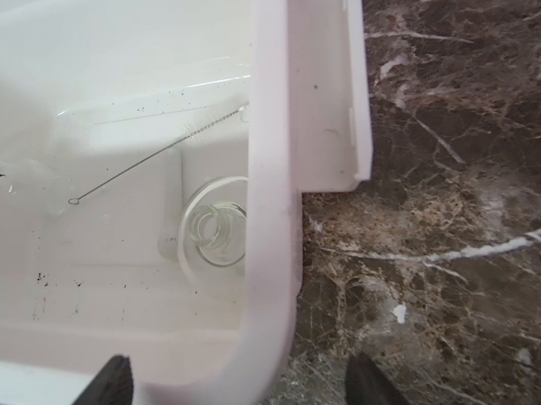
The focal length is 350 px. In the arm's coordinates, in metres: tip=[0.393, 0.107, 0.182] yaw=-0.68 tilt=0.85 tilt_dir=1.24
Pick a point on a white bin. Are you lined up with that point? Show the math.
White bin: at (47, 41)
Where the gripper would land, going straight down: (231, 374)
Gap right in the picture: about -0.196 m
Gap up in the picture: about 0.213 m
Picture right, in the arm's axes = (cos(yaw), sin(yaw)) = (cos(-0.68), sin(-0.68)) = (0.778, -0.629)
Picture up, in the arm's axes = (-sin(yaw), cos(yaw)) = (0.629, 0.778)
Move = gap right * picture right + gap up * picture up = -0.196 * (0.778, -0.629) + 0.213 * (0.629, 0.778) = (-0.019, 0.289) m
New position = tip + move = (0.393, 0.107) + (-0.019, 0.289) = (0.374, 0.396) m
Length of the move = sqrt((-0.019)^2 + 0.289^2) = 0.290 m
Lined up (within 0.02 m)? 0.290 >= 0.02, so no
